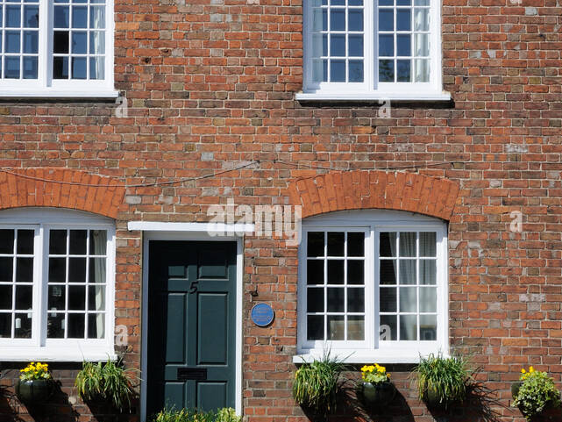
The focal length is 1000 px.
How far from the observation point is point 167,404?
460 inches

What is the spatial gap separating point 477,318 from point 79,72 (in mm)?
5600

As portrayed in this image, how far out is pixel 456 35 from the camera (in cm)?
1224

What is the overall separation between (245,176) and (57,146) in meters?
2.24

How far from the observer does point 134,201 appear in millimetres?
11762

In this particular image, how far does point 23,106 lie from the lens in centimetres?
1185

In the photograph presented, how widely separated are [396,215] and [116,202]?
3332 millimetres

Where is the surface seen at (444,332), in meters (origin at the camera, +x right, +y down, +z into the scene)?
(1.95, 1.44, 11.89)

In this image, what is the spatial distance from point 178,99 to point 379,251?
118 inches

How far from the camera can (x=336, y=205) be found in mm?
11822

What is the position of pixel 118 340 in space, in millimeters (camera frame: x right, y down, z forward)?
(-1894, 1515, 11577)

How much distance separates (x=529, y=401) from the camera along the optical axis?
11458 mm

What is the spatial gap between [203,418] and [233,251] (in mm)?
1999

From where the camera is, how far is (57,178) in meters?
11.7

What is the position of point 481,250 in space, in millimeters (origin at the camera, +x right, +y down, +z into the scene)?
(2378, 472, 11919)

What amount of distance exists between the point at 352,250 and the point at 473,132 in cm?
202

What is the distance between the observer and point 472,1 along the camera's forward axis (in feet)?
40.3

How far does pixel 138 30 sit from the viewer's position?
12.0 meters
